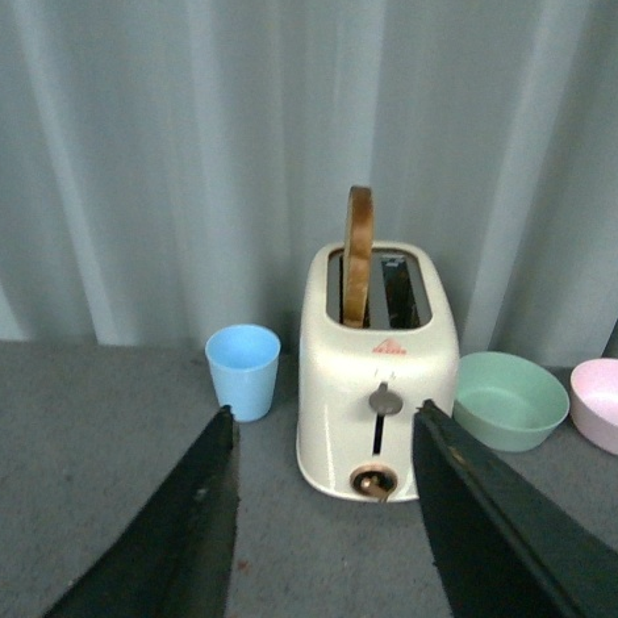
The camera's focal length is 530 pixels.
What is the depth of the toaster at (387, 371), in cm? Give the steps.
Real span ~ 12.1 cm
Endpoints: (300, 368), (456, 375)
Span in pixels = sqrt((456 - 300)**2 + (375 - 368)**2) = 156 px
Distance from the camera = focal length * real span / span in pixels = 530 * 12.1 / 156 = 41.1 cm
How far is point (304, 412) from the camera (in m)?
0.448
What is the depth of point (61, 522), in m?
0.458
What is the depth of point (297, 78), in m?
0.515
